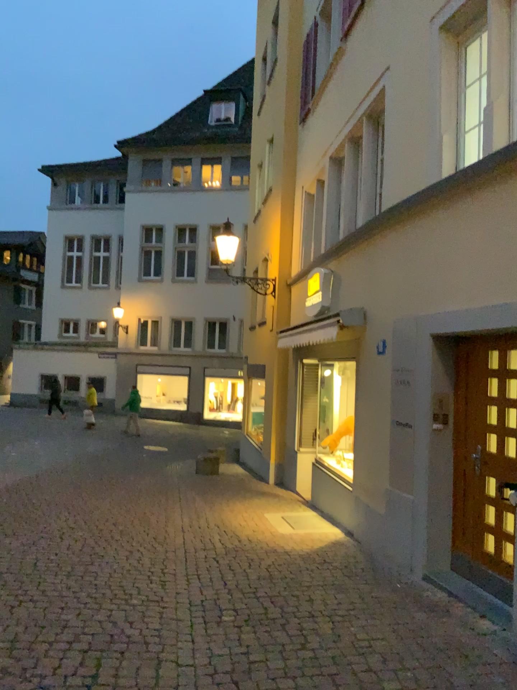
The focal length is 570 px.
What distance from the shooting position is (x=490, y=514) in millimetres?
4430

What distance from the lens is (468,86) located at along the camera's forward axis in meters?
4.68

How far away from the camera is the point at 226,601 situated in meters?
4.04

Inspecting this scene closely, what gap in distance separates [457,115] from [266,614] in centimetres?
413

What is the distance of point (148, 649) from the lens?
3.24 m

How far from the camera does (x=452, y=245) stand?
15.0 feet

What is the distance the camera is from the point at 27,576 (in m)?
4.15

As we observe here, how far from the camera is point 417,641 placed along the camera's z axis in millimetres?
3443

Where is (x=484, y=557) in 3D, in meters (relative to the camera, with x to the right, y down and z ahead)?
(1.77, 1.71, 4.45)

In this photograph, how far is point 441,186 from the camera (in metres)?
4.68

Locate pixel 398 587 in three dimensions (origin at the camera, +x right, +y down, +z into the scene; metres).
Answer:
(1.09, 1.93, 4.41)

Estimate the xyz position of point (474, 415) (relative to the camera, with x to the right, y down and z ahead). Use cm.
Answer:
(176, 63, 464)

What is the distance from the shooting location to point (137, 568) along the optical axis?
460 cm

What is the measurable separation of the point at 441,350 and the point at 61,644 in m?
3.60
